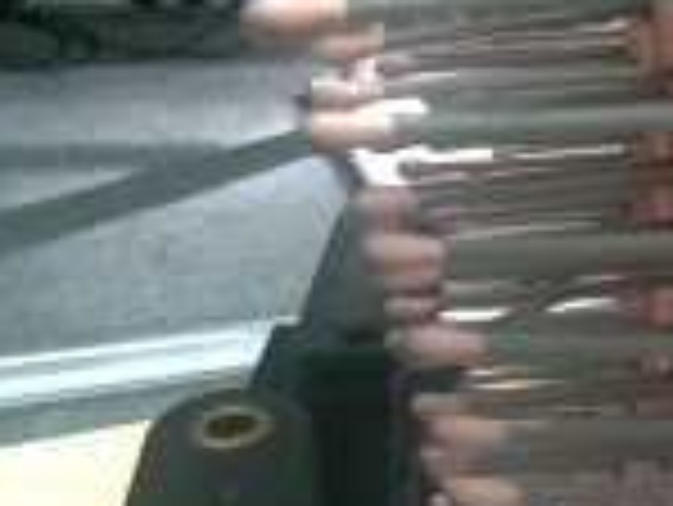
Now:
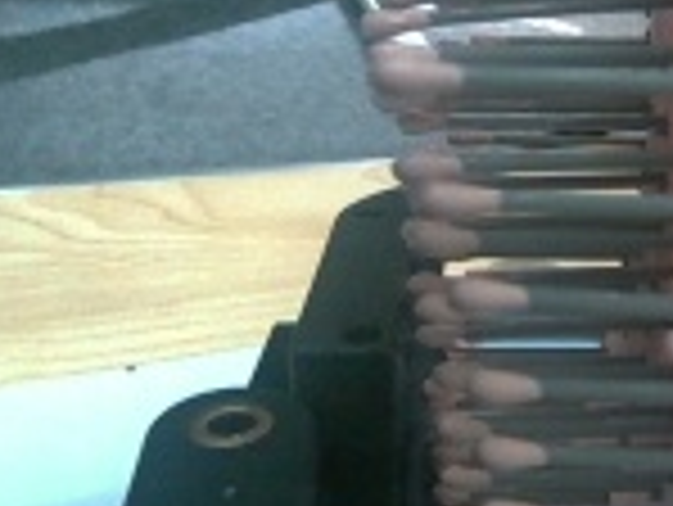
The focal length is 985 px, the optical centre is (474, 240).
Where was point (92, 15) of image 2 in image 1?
[94, 181]
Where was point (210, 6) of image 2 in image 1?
[205, 166]
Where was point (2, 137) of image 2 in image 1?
[14, 306]
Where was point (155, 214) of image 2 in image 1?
hidden
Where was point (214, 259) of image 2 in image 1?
hidden
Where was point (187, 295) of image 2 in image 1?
out of view
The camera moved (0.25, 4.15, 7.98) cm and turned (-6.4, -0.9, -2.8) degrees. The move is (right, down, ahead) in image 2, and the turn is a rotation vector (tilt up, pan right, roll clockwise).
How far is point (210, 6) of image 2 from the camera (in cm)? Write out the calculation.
Same point in image 1: (205, 166)
Lens distortion: small
With the camera's turn undone = (205, 166) rotated by (6.4, 0.9, 2.8) degrees = (224, 42)
Disparity in y = 42 - 6 = 36 px
Pixels from centre = 42 - 240 = -198 px
Depth = (focal length · move down - pixels from centre · move ahead) / disparity = (985 · 4.15 - (-198) · 7.98) / 36 = (4087.75 - (-1580.04)) / 36 = 5667.79 / 36 = 157.4 cm
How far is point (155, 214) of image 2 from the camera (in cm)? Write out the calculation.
Same point in image 1: hidden, so can't triangulate
Depth by eye ≈ 33.7 cm
